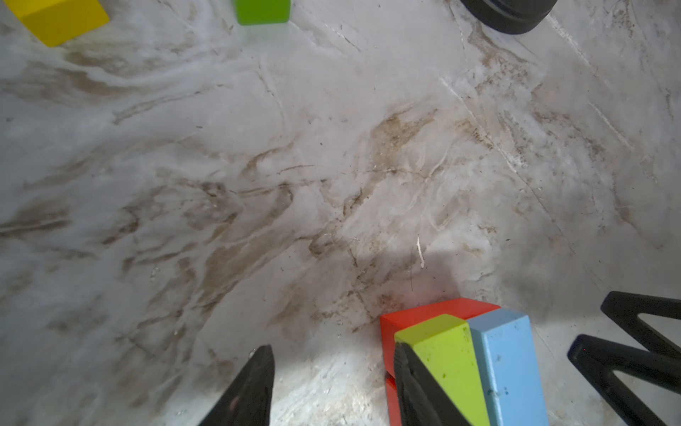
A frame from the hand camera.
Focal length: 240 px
If someone pokes the right side of the light blue wooden brick located at 502,329 from the camera's perspective, does it slide closer or farther with respect to the yellow wooden cube located at 57,20? -> closer
Taking x to grow rightward, would the offset dx = x_object - x_centre for the light blue wooden brick located at 502,329 be positive or negative? -> positive
If rows were numbered upward starting from the bottom edge, which of the yellow wooden cube located at 57,20 or the light blue wooden brick located at 502,329 would be in a lower-numbered row? -> the light blue wooden brick
Rotate this image 180 degrees: would the yellow wooden cube located at 57,20 then appear lower than the light blue wooden brick located at 502,329? -> yes
If the lime green wooden brick located at 438,339 were nudged slightly to the left in the image, would the gap between it and the yellow wooden cube located at 57,20 in the photo shrink? -> yes
